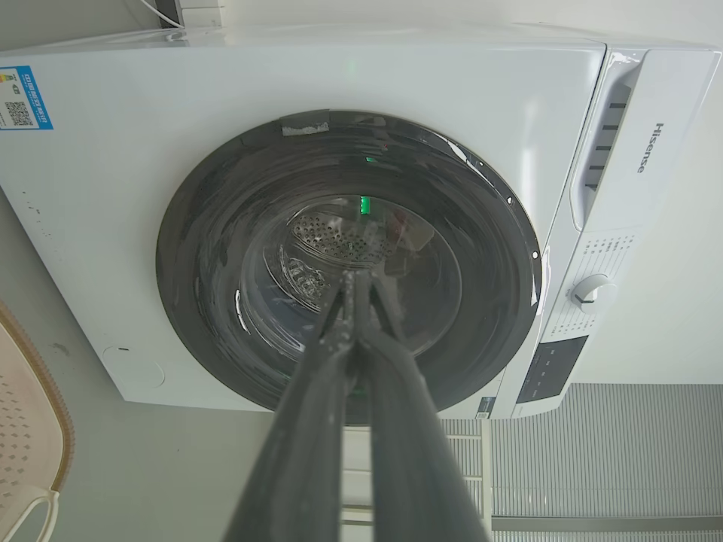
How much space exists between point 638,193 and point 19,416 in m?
0.788

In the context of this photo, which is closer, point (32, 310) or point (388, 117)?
point (388, 117)

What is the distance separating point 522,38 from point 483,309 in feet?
1.034

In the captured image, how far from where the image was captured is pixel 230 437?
4.194 ft

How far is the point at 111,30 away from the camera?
0.705 metres

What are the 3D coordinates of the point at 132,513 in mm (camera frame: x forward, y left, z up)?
(795, 495, -525)

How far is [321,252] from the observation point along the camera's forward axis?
0.523 m

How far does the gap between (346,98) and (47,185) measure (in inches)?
16.43

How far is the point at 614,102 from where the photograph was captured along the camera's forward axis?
1.221ft

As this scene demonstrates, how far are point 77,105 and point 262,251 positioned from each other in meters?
0.268

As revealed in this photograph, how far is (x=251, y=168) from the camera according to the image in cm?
39.6

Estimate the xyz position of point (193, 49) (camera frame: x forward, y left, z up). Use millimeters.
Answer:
(367, 171, 227)

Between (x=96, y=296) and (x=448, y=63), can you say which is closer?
(x=448, y=63)

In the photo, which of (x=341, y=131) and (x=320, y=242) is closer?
(x=341, y=131)

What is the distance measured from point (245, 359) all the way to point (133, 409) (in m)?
0.428

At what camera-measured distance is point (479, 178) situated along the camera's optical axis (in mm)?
388

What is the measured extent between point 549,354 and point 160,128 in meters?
0.656

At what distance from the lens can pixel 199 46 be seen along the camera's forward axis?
372 millimetres

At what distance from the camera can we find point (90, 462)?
684 millimetres

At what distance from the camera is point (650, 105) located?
37.6 centimetres

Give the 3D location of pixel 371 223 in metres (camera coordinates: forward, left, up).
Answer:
(0.476, -0.014, 0.062)
